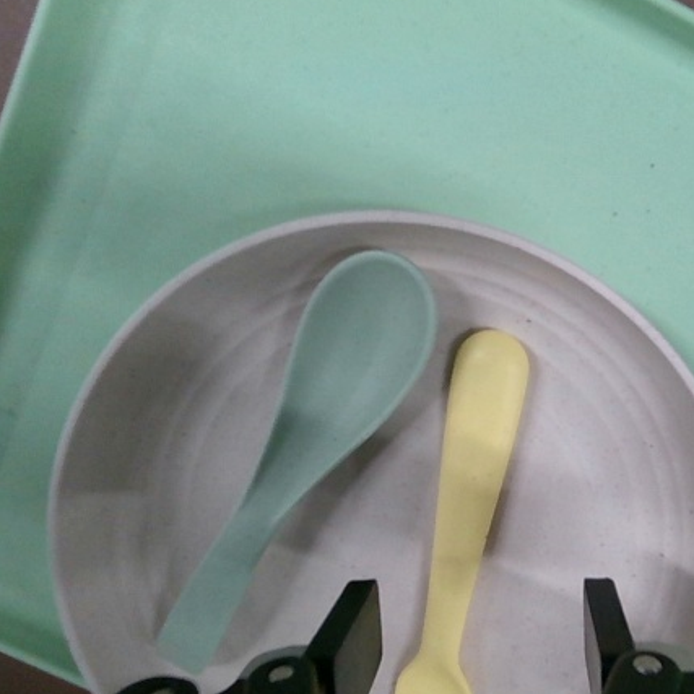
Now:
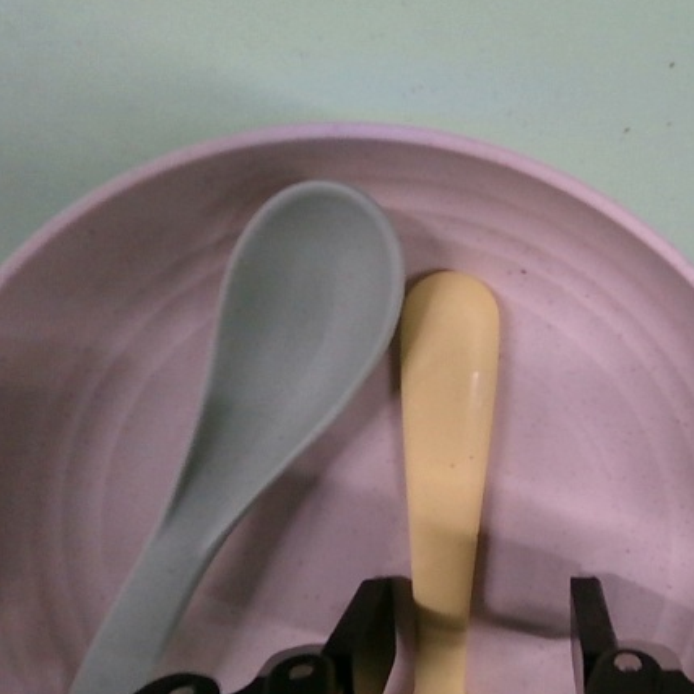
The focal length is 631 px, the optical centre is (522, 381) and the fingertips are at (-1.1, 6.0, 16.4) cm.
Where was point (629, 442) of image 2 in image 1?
[606, 458]
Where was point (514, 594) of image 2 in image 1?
[510, 573]
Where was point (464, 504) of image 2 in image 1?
[481, 506]
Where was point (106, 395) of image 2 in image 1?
[201, 399]
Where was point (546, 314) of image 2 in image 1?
[545, 354]
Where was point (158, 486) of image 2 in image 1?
[235, 472]
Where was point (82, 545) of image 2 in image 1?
[174, 515]
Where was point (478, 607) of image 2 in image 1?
[481, 583]
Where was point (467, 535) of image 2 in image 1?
[479, 530]
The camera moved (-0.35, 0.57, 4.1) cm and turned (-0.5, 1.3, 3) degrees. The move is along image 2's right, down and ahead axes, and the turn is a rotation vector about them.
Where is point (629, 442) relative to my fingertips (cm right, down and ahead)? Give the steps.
Match in image 1: (606, 458)
Lens distortion: small
Without the rotation = (606, 458) rotated by (0.5, -1.3, -3) degrees = (595, 448)
Parallax in x = 595 - 629 = -34 px
Pixels from centre = 595 - 522 = 73 px
Depth = (focal length * move right - pixels from centre * move ahead) / parallax = (631 * (-0.35) - 73 * 4.1) / (-34) = (-220.85 - 299.3) / (-34) = -520.15 / (-34) = 15.3 cm
Right of the camera = (x - centre x) * depth / focal length = (629 - 522) * 15.3 / 631 = 2.6 cm
Down from the camera = (y - centre y) * depth / focal length = (442 - 381) * 15.3 / 631 = 1.5 cm
From the fingertips = (right, down, depth) - fingertips = (2.6, 1.5, 15.3) - (-1.1, 6.0, 16.4) = (3.7, -4.5, -1.1) cm
Between the fingers? no
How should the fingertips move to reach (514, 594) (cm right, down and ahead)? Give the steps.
Match in image 1: (510, 573)
Lens distortion: small
Without the rotation = (510, 573) rotated by (0.5, -1.3, -3) degrees = (506, 568)
Parallax in y = 568 - 594 = -26 px
Pixels from centre = 568 - 381 = 187 px
Depth = (focal length * move down - pixels from centre * move ahead) / parallax = (631 * 0.57 - 187 * 4.1) / (-26) = (359.67 - 766.7) / (-26) = -407.03 / (-26) = 15.7 cm
Right of the camera = (x - centre x) * depth / focal length = (514 - 522) * 15.7 / 631 = -0.2 cm
Down from the camera = (y - centre y) * depth / focal length = (594 - 381) * 15.7 / 631 = 5.3 cm
From the fingertips = (right, down, depth) - fingertips = (-0.2, 5.3, 15.7) - (-1.1, 6.0, 16.4) = (0.9, -0.7, -0.7) cm
Between the fingers? yes
